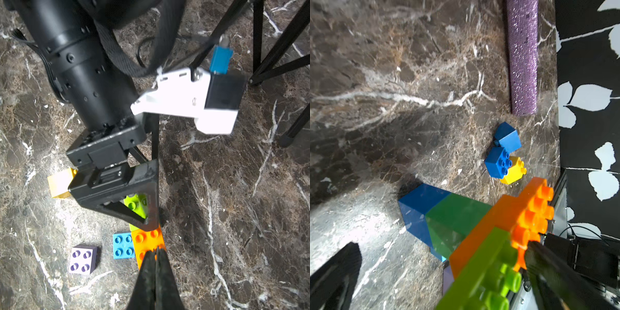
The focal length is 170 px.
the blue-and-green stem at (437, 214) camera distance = 13 centimeters.
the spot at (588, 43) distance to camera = 53 centimeters.
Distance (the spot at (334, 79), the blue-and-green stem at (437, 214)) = 11 centimeters.
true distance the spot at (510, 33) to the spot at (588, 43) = 39 centimeters.
